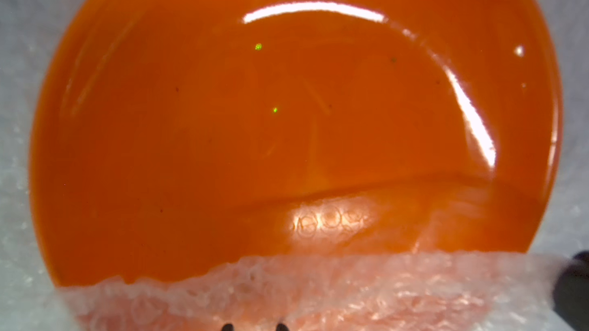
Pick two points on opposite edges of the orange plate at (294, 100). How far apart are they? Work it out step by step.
Physical size ≈ 17.8 cm
Opposite edges: (35, 118), (560, 97)
Size in the image = √((560 − 35)² + (118 − 97)²) = 525 px
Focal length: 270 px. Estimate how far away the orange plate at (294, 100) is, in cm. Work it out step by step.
Depth = focal length × physical size ÷ size in the image = 270 × 17.8 ÷ 525 = 9.2 cm
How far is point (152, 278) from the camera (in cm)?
10.2
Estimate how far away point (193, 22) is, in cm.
8.1
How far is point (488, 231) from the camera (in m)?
0.110
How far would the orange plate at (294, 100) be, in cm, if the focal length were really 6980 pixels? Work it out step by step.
Depth = focal length × physical size ÷ size in the image = 6980 × 17.8 ÷ 525 = 236.7 cm
